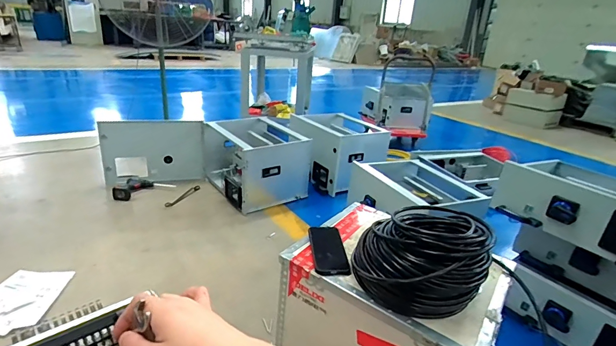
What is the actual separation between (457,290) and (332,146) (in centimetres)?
145.9

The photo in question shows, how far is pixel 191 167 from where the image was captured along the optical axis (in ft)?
7.333

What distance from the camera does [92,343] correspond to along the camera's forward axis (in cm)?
41.2

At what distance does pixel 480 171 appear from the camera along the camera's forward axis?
2483 millimetres

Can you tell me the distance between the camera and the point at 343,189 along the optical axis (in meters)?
2.131

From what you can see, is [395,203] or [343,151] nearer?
[395,203]

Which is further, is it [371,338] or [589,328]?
[589,328]

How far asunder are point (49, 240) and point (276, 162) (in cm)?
110.2

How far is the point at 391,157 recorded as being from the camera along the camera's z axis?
2525mm

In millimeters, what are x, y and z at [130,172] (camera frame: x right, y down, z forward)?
(-1071, -5, 2145)

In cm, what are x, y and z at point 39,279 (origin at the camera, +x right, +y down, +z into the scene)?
(-100.6, 39.9, 133.6)

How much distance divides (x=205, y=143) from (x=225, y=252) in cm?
80.7

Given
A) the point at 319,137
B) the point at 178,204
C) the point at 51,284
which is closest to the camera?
the point at 51,284

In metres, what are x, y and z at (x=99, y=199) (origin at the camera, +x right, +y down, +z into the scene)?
(-1.126, 0.143, 1.918)

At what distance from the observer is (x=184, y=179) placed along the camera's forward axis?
2.249 m

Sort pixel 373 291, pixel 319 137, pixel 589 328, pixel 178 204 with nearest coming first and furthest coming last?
pixel 373 291 < pixel 589 328 < pixel 178 204 < pixel 319 137

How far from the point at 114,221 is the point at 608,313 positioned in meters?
2.025

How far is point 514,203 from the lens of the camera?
1.373 meters

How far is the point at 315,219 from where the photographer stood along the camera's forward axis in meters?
1.922

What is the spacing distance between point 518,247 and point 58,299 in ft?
5.671

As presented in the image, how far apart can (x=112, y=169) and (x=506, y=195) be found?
2042 millimetres

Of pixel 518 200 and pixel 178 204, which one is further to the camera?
pixel 178 204

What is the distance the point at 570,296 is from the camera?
1219mm
